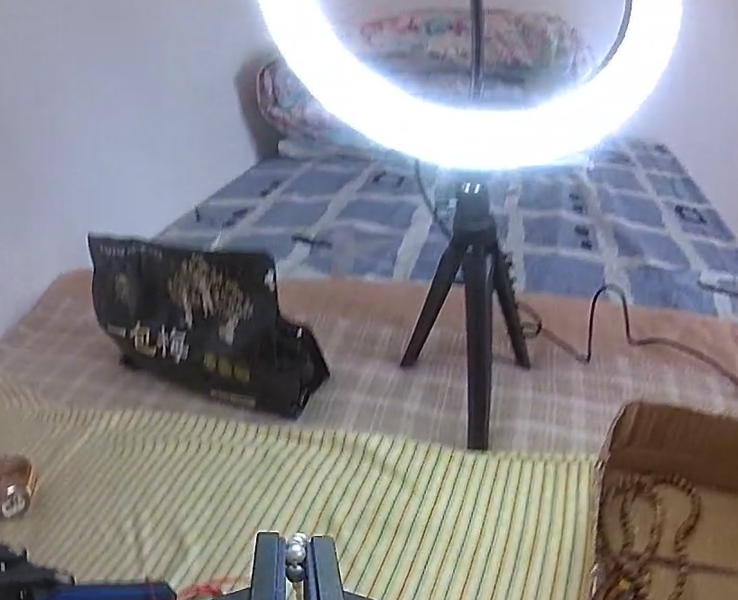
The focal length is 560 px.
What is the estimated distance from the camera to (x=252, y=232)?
869 millimetres

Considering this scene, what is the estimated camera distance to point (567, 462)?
393 mm

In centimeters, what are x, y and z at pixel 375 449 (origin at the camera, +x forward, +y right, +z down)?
(40.6, 0.6, 11.2)

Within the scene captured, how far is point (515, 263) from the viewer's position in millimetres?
724

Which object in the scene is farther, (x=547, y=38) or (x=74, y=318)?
(x=547, y=38)

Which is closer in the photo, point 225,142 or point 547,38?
point 547,38

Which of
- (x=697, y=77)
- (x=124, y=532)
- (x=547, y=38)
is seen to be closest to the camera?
(x=124, y=532)

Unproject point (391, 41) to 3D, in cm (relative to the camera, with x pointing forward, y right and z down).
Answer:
(104.9, 6.1, -53.1)

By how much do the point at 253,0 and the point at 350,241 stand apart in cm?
78.6

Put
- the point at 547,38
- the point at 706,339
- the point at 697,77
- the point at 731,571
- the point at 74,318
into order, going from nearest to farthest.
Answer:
the point at 731,571
the point at 706,339
the point at 74,318
the point at 547,38
the point at 697,77

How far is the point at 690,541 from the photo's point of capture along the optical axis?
0.31 meters

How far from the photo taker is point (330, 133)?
1.18m

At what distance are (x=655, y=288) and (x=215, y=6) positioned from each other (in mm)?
975

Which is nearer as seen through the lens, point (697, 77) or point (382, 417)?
point (382, 417)

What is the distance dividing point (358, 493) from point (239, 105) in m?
1.02

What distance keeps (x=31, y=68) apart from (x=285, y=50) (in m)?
0.53

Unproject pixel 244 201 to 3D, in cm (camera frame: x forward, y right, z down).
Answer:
(103.1, -23.0, -19.1)

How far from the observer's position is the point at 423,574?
1.035 ft

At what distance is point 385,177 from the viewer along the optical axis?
3.500 feet

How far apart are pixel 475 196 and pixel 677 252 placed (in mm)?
549

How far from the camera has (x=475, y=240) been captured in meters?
0.40

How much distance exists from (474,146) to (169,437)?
1.088ft

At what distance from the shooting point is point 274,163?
1.25 metres
